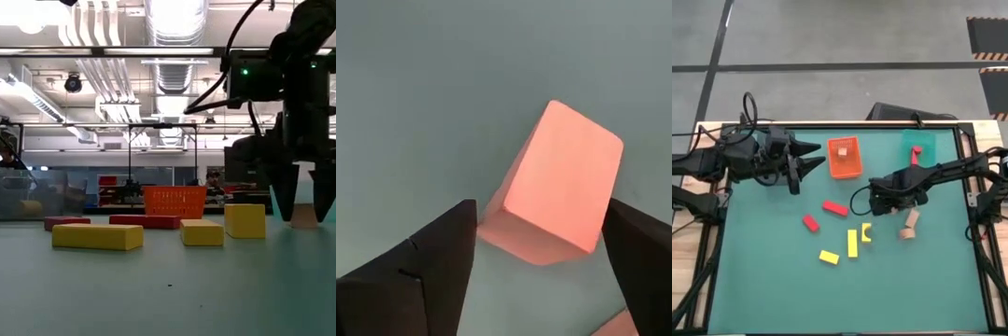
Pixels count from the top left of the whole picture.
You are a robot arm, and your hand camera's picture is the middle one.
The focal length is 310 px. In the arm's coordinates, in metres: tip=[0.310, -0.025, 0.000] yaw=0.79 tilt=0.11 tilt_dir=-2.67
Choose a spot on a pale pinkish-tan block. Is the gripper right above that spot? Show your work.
Pale pinkish-tan block: at (558, 180)
Spot straight below the gripper: (547, 216)
Offset right in the image ≈ 0.002 m
Offset up in the image ≈ 0.020 m
Image right, in the arm's axes = (cos(yaw), sin(yaw)) = (cos(0.79), sin(0.79)) = (0.704, 0.710)
Image up, in the arm's axes = (-sin(yaw), cos(yaw)) = (-0.710, 0.704)
Move = offset right × image right + offset up × image up = 0.002 × (0.704, 0.710) + 0.020 × (-0.710, 0.704) = (-0.013, 0.015) m
Target = tip + move = (0.310, -0.025) + (-0.013, 0.015) = (0.297, -0.010) m
Length of the move = √((-0.013)² + 0.015²) = 0.01985 m
Lined up (within 0.02 m)? 0.01985 < 0.02, so yes
